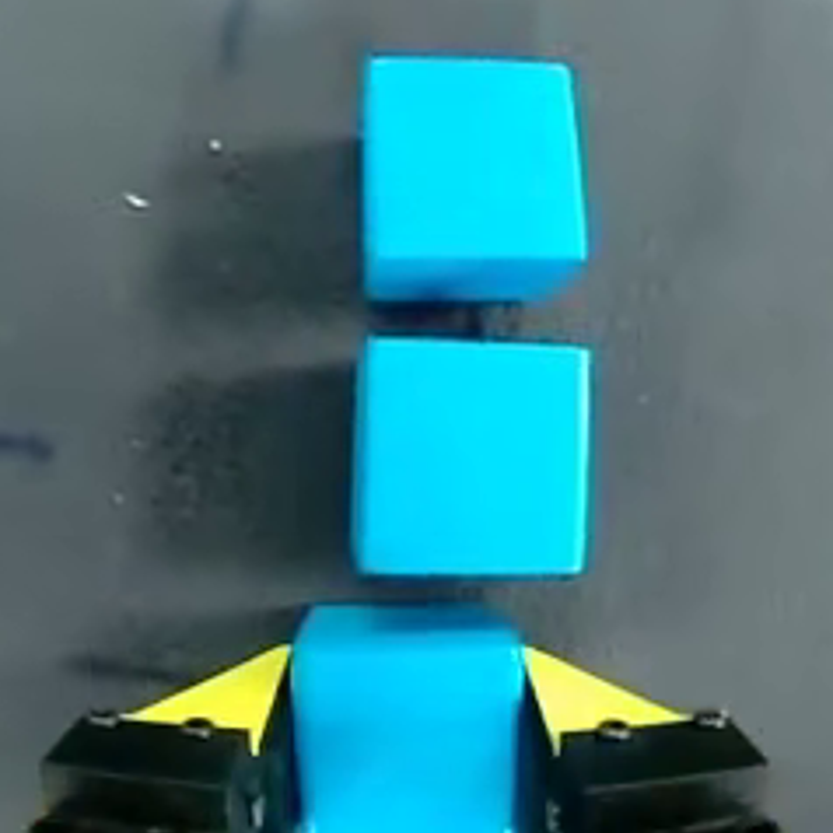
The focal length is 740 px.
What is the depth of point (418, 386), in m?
0.093
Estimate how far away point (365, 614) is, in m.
0.105
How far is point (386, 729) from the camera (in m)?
0.088
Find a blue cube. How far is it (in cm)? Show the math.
Location: (477, 215)
Opposite edges: (365, 178), (579, 178)
Apparent size = 579 - 365 = 214 px
True size ≈ 2.9 cm
Distance from the camera = focal length · true size / apparent size = 740 · 2.9 / 214 = 10.0 cm
